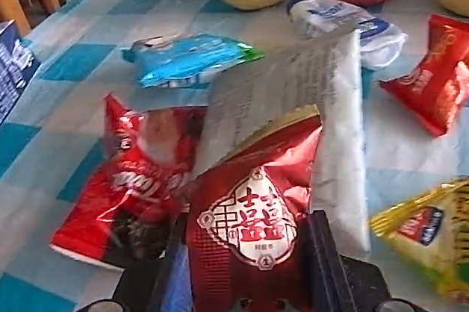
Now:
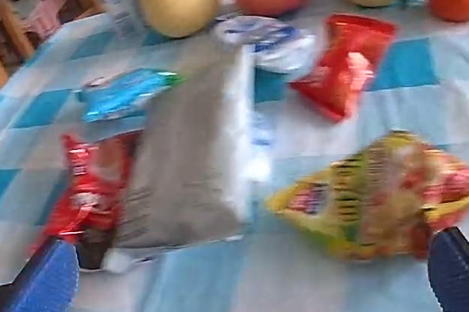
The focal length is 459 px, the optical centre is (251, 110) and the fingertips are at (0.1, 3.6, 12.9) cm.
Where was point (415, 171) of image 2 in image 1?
out of view
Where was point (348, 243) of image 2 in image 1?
[461, 284]
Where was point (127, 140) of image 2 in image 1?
[185, 116]
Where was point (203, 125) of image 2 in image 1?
[304, 117]
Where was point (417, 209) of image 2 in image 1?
out of view
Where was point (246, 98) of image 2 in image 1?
[357, 92]
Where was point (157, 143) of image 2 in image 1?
[233, 127]
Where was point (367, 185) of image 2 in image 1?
out of view
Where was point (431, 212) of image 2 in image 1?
out of view
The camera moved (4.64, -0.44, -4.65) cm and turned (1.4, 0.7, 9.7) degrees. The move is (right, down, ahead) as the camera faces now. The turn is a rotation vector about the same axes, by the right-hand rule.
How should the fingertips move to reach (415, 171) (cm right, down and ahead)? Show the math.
In image 1: out of view, so can't triangulate
Depth by eye: about 19.6 cm
Right of the camera: about 7.4 cm
Down from the camera: about 2.7 cm
From the fingertips = (right, down, depth) - fingertips = (7.4, 2.7, 19.6) - (0.1, 3.6, 12.9) = (7.3, -0.9, 6.7) cm
Between the fingers? no
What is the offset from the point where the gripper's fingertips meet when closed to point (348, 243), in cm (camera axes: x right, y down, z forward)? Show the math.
In image 1: (461, 284)
Lens distortion: too large to triangulate
Depth by eye: about 20.4 cm
Right of the camera: about 4.5 cm
Down from the camera: about 6.2 cm
From the fingertips = (right, down, depth) - fingertips = (4.5, 6.2, 20.4) - (0.1, 3.6, 12.9) = (4.4, 2.6, 7.5) cm
Between the fingers? no
